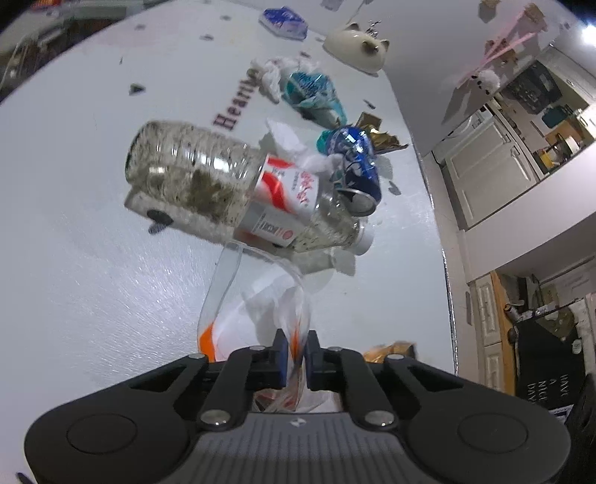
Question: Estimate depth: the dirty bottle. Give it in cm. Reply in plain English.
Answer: I'd say 19.4 centimetres.

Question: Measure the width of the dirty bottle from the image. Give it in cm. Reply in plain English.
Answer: Approximately 6.7 centimetres.

